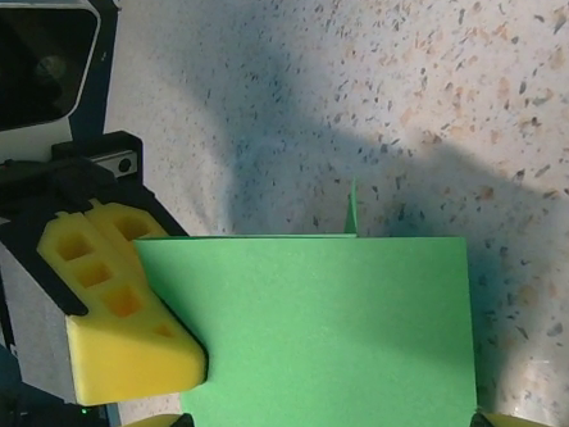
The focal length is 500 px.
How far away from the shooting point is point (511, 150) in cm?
10.4

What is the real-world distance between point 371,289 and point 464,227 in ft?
0.09

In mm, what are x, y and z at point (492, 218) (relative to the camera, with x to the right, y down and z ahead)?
(45, 1, 106)

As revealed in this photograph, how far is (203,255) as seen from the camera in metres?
0.14

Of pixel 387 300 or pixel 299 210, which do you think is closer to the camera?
pixel 387 300

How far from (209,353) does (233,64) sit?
0.529 feet

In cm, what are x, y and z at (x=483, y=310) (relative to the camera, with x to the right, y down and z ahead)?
(4.4, 2.1, 10.6)

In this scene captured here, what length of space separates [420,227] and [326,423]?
0.182 ft

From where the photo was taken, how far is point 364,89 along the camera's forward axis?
15.5 centimetres

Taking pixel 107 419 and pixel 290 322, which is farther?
pixel 107 419

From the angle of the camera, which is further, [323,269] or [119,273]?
[119,273]

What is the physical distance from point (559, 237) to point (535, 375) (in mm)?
27

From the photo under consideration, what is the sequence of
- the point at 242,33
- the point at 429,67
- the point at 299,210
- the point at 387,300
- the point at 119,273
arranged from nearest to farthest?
the point at 387,300
the point at 429,67
the point at 119,273
the point at 299,210
the point at 242,33

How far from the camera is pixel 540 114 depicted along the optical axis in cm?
9.9

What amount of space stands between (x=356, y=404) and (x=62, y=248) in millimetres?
98

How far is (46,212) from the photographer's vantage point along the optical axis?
16.2 centimetres

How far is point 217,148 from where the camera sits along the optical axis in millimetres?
271

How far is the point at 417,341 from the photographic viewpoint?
4.09 inches

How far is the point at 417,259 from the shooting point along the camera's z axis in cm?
10.0

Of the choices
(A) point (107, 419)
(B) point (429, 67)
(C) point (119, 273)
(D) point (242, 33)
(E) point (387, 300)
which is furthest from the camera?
(A) point (107, 419)

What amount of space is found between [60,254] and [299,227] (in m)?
0.08

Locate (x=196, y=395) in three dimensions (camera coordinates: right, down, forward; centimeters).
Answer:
(-2.7, 5.6, 15.3)

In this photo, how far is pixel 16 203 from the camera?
0.545 ft
